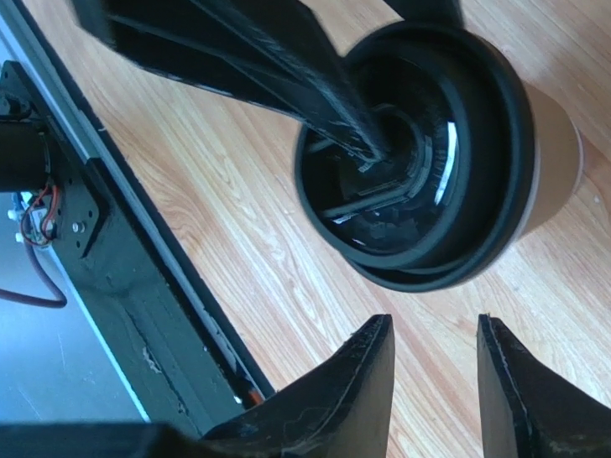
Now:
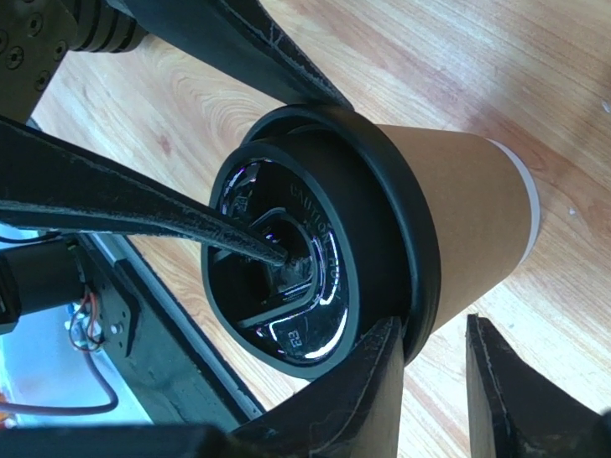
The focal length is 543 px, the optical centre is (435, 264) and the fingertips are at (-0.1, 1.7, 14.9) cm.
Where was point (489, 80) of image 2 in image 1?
[548, 70]
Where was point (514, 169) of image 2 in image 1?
[576, 143]
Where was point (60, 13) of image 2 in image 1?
out of view
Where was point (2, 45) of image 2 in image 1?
out of view
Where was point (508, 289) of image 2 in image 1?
[520, 256]
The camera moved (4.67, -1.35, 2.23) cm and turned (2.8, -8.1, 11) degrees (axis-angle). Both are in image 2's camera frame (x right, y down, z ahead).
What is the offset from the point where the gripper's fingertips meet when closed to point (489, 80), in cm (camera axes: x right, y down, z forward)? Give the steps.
Same point in image 1: (548, 70)
Lens distortion: small
Corrected for the turn = (548, 70) rotated by (-2.8, 8.1, -11) degrees = (590, 67)
Shift in x = 590 - 489 = 101 px
Pixels from centre = 590 - 435 = 155 px
Depth = (focal length · move right - pixels from centre · move ahead) / shift = (543 · 4.67 - 155 · 2.23) / 101 = (2535.81 - 345.65) / 101 = 2190.16 / 101 = 21.7 cm
Right of the camera = (x - centre x) · depth / focal length = (489 - 435) · 21.7 / 543 = 2.2 cm
Down from the camera = (y - centre y) · depth / focal length = (80 - 264) · 21.7 / 543 = -7.4 cm
Offset = (right, down, depth) - fingertips = (2.2, -7.4, 21.7) - (-0.1, 1.7, 14.9) = (2.3, -9.1, 6.8) cm
Would the fingertips close on that exact spot? no
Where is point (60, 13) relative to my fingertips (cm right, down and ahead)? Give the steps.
Same point in image 1: out of view, so can't triangulate
Estimated depth ≈ 14.4 cm
Right of the camera ≈ -10.1 cm
Down from the camera ≈ -6.8 cm
Offset = (right, down, depth) - fingertips = (-10.1, -6.8, 14.4) - (-0.1, 1.7, 14.9) = (-10.0, -8.5, -0.5) cm
Would the fingertips close on that exact spot? no
